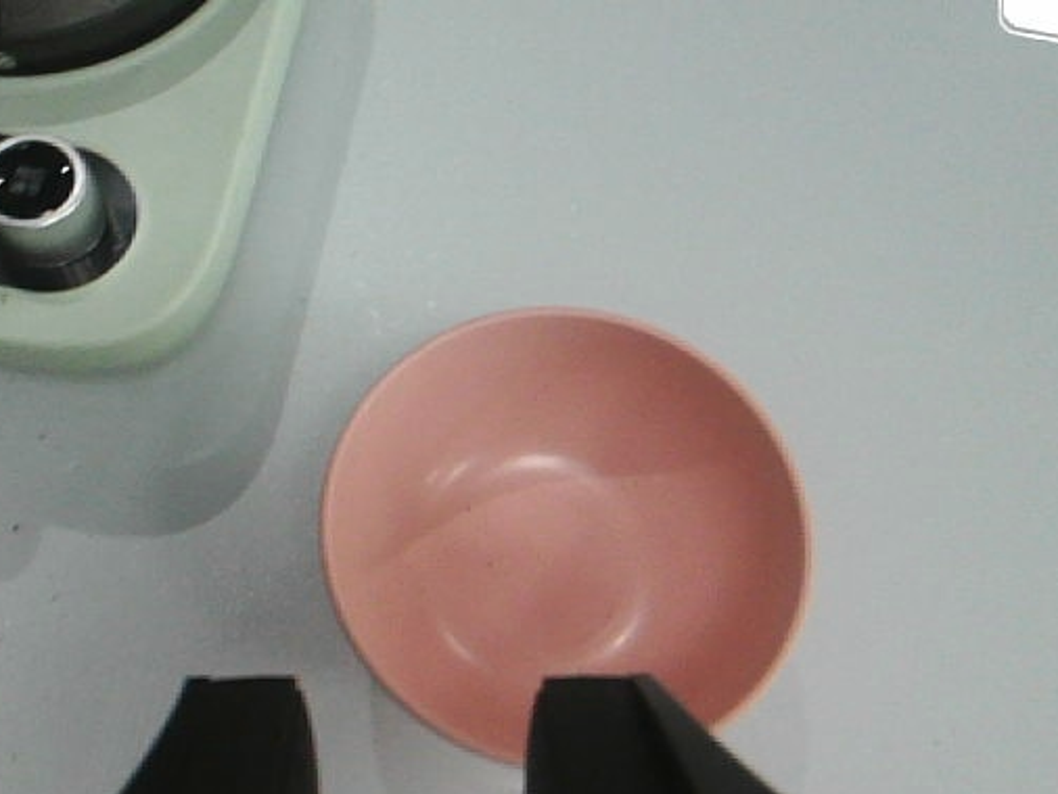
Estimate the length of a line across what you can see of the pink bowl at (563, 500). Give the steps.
Real span ≈ 13.7 cm
Edges: (326, 572), (796, 482)
Span in pixels = √((796 − 326)² + (572 − 482)²) = 479 px
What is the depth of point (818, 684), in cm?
33.0
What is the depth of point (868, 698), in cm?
32.9
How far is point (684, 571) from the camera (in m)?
0.324
